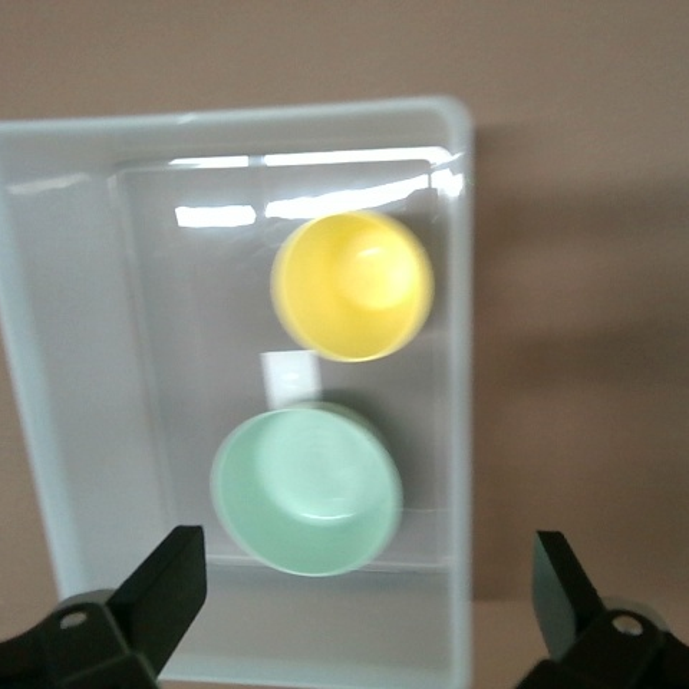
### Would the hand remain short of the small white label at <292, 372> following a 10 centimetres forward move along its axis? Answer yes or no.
yes

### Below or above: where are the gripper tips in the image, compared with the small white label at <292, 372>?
below

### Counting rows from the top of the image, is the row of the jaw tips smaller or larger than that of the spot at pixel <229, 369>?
larger

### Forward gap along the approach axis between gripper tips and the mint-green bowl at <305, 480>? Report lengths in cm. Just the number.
23.5

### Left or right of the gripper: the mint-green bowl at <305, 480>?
left

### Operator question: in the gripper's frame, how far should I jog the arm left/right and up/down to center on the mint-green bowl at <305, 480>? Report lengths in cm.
left 6.4, down 5.2

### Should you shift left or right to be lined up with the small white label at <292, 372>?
left

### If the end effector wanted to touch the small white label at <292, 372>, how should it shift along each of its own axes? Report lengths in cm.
left 6.9, up 2.8, forward 22.5

